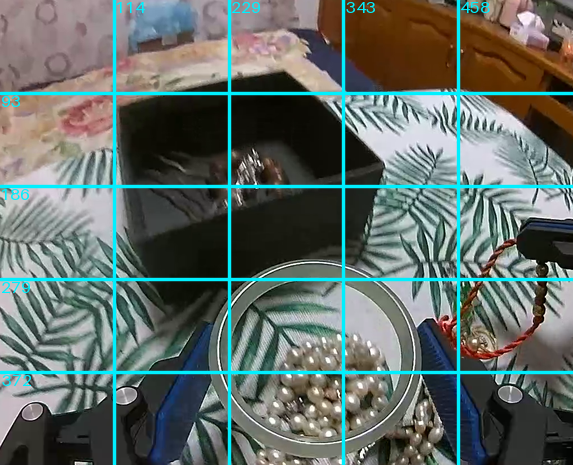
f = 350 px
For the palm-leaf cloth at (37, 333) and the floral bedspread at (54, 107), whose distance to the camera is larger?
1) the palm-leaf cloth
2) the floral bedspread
2) the floral bedspread

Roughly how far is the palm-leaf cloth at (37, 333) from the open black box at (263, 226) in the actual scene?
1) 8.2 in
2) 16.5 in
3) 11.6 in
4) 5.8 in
4) 5.8 in

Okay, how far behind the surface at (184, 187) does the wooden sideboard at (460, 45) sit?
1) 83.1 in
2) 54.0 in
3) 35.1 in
3) 35.1 in

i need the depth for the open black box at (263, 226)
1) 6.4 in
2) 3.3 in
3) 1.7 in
1) 6.4 in

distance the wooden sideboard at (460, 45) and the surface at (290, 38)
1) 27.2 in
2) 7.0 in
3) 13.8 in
1) 27.2 in

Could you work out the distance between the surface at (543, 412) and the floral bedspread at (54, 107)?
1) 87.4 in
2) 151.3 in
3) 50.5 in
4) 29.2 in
3) 50.5 in

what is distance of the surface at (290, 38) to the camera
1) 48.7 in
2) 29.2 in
1) 48.7 in

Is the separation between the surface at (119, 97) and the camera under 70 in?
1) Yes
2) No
1) Yes

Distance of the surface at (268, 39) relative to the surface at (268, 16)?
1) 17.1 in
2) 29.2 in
2) 29.2 in

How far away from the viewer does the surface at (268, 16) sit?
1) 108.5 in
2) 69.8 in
2) 69.8 in

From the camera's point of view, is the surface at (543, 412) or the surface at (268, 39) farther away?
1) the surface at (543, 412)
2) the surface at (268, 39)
2) the surface at (268, 39)

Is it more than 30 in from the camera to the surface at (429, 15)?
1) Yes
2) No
1) Yes

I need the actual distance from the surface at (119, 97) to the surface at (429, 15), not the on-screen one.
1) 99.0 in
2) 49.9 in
2) 49.9 in

